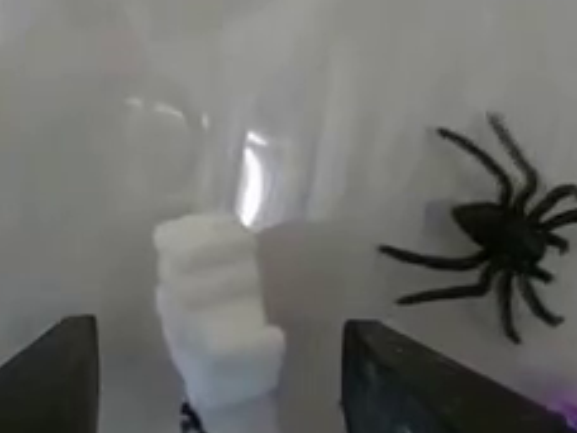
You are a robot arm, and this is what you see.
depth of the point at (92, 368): 8.9 cm
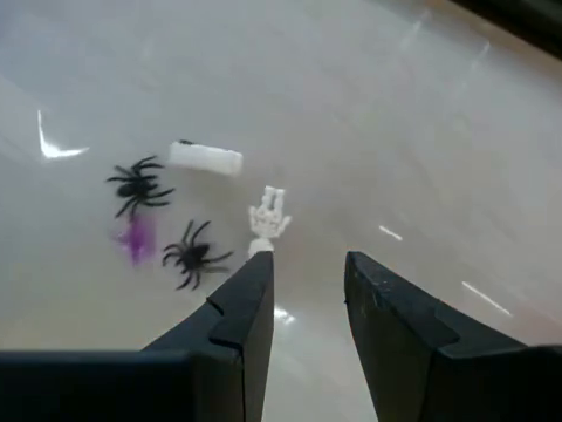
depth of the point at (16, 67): 19.9 cm
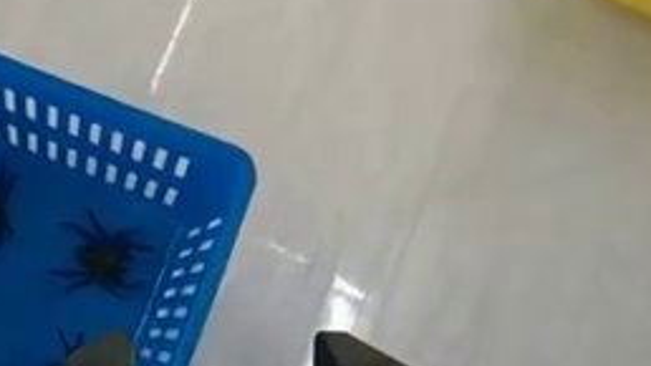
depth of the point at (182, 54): 29.8 cm
